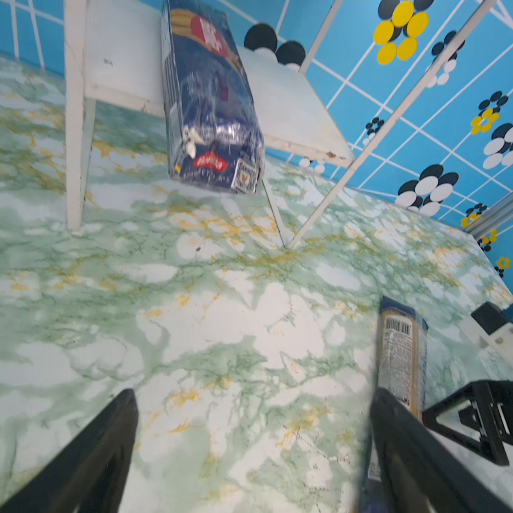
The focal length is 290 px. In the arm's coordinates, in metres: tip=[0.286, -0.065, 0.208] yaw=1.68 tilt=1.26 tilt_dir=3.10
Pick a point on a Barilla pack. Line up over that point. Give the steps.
Barilla pack: pixel (213, 129)
Where the gripper would land: (144, 479)
Gap right in the image ≈ -0.029 m, ignoring height (the point only appears right of the landing spot because of the viewpoint)
Gap up in the image ≈ 0.134 m
Image right, in the arm's axes = (cos(yaw), sin(yaw)) = (cos(1.68), sin(1.68)) = (-0.109, 0.994)
Image up, in the arm's axes = (-sin(yaw), cos(yaw)) = (-0.994, -0.109)
Move = gap right * image right + gap up * image up = -0.029 * (-0.109, 0.994) + 0.134 * (-0.994, -0.109) = (-0.130, -0.043) m
New position = tip + move = (0.286, -0.065) + (-0.130, -0.043) = (0.156, -0.108) m
Length of the move = sqrt((-0.130)^2 + (-0.043)^2) = 0.137 m
Lined up before moving (within 0.02 m)? 0.137 >= 0.02, so no
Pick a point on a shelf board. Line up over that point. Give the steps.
Shelf board: pixel (122, 52)
Where the gripper would land: (144, 479)
Gap right in the image ≈ -0.112 m
Gap up in the image ≈ 0.256 m
Image right, in the arm's axes = (cos(yaw), sin(yaw)) = (cos(1.68), sin(1.68)) = (-0.109, 0.994)
Image up, in the arm's axes = (-sin(yaw), cos(yaw)) = (-0.994, -0.109)
Move = gap right * image right + gap up * image up = -0.112 * (-0.109, 0.994) + 0.256 * (-0.994, -0.109) = (-0.242, -0.139) m
New position = tip + move = (0.286, -0.065) + (-0.242, -0.139) = (0.044, -0.204) m
Length of the move = sqrt((-0.242)^2 + (-0.139)^2) = 0.279 m
Lined up before moving (within 0.02 m)? 0.279 >= 0.02, so no
